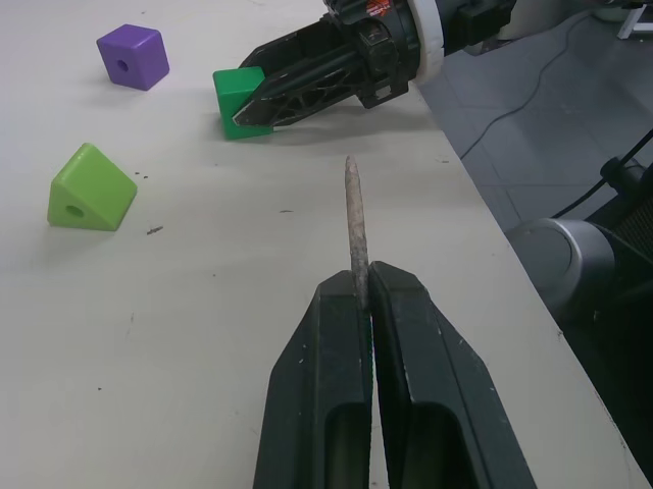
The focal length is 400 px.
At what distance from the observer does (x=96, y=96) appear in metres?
0.258

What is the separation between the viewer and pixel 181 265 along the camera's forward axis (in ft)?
0.574

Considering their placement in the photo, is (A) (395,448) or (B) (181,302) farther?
(B) (181,302)

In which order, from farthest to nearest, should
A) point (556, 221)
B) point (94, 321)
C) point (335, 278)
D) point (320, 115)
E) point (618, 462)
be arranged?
point (556, 221) > point (320, 115) > point (94, 321) > point (618, 462) > point (335, 278)

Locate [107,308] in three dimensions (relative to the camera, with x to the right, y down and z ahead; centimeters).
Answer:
(-8.8, 2.6, 16.0)

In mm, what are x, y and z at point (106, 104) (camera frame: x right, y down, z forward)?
(-140, -88, 252)

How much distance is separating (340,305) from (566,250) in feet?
1.032

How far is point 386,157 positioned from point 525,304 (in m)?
0.108

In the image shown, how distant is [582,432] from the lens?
0.135 meters

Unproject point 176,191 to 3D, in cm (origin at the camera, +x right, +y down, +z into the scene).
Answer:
(-7.7, -2.7, 20.5)

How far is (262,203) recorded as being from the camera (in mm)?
200

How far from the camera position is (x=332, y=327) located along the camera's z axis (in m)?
0.071

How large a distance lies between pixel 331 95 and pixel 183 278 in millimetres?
125

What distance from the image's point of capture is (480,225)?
19.6 cm

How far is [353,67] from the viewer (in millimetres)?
209

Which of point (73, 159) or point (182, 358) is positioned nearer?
point (182, 358)

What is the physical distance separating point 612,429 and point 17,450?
0.643 ft

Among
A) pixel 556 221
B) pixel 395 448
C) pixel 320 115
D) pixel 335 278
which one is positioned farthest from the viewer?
pixel 556 221

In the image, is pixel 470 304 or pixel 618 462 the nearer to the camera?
pixel 618 462

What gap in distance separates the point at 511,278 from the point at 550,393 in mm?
51

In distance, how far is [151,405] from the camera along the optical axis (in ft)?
0.445

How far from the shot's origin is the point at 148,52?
25.5 centimetres

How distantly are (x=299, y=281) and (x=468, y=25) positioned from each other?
164 mm
